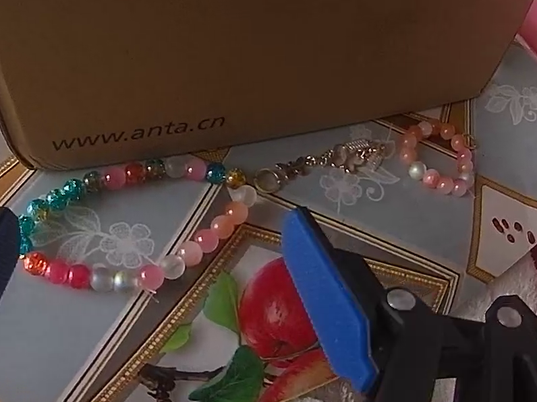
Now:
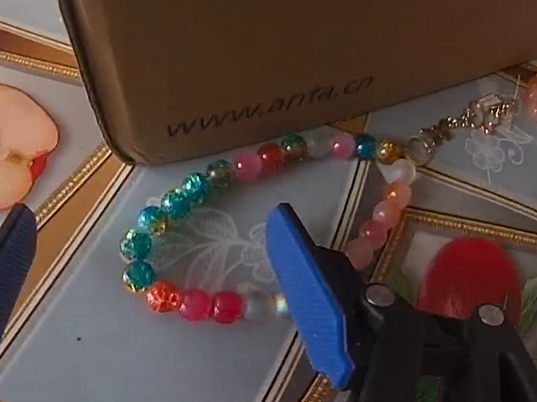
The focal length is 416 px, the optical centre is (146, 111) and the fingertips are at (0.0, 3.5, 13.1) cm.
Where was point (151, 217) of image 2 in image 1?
[37, 207]
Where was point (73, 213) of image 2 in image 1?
out of view
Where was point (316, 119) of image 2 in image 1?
[181, 148]
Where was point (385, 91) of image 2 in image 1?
[245, 130]
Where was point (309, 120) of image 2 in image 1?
[175, 148]
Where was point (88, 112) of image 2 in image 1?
out of view
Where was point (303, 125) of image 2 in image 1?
[171, 152]
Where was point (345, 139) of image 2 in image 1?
[199, 165]
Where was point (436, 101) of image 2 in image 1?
[303, 141]
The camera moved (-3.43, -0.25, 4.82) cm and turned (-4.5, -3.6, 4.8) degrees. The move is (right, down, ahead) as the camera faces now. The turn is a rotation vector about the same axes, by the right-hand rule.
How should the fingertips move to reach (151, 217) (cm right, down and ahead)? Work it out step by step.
In image 1: (37, 207)
Lens distortion: too large to triangulate
Estimated depth ≈ 12.6 cm
Right of the camera = (x − centre x) × depth / focal length = (151 − 146) × 12.6 / 416 = 0.2 cm
Down from the camera = (y − centre y) × depth / focal length = (217 − 111) × 12.6 / 416 = 3.2 cm
Offset = (right, down, depth) − fingertips = (0.2, 3.2, 12.6) − (0.0, 3.5, 13.1) = (0.2, -0.3, -0.5) cm
Is that point where the fingertips would close? yes
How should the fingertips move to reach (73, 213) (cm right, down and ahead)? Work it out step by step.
In image 1: out of view, so can't triangulate
Estimated depth ≈ 13.7 cm
Right of the camera ≈ -2.5 cm
Down from the camera ≈ 3.5 cm
Offset = (right, down, depth) − fingertips = (-2.5, 3.5, 13.7) − (0.0, 3.5, 13.1) = (-2.5, 0.0, 0.6) cm
Is that point where the fingertips would close? maybe
